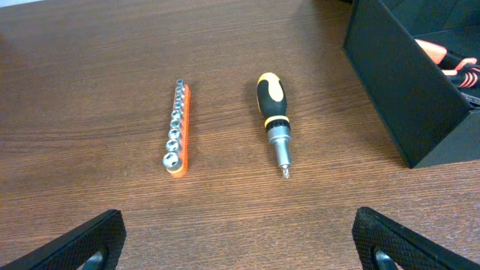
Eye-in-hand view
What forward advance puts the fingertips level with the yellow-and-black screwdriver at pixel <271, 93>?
Roughly 6.7 inches.
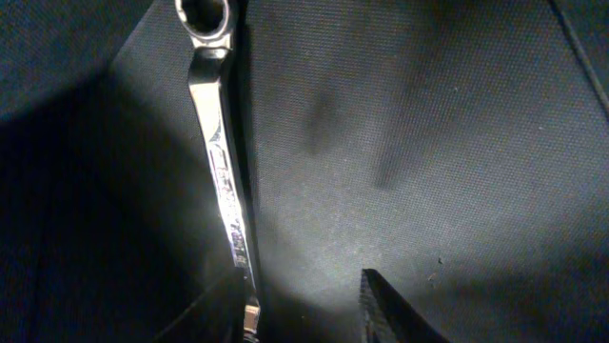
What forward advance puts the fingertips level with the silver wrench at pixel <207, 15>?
Roughly 1.4 inches.
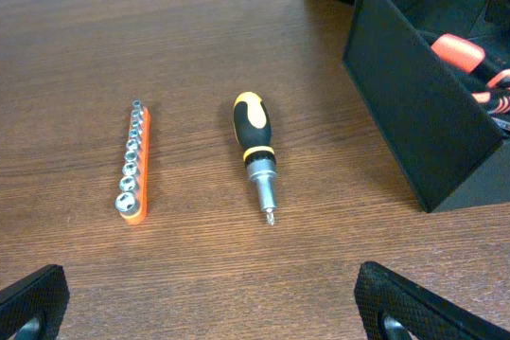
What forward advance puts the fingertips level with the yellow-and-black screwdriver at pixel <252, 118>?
Roughly 6.7 inches.
